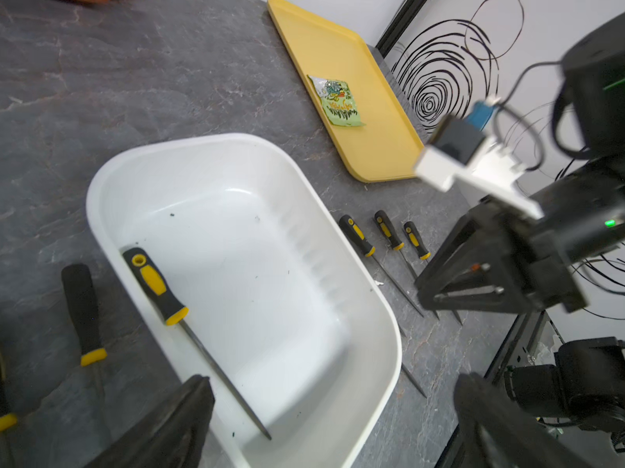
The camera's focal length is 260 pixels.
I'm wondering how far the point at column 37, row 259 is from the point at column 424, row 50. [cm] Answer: Around 84.1 cm.
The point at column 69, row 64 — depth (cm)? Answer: Around 26.1 cm.
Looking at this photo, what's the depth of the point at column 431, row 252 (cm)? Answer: Around 43.9 cm.
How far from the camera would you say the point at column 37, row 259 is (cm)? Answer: Around 19.2 cm.
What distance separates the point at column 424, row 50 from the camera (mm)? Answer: Around 684 mm.
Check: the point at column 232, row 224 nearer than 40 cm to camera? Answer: Yep.
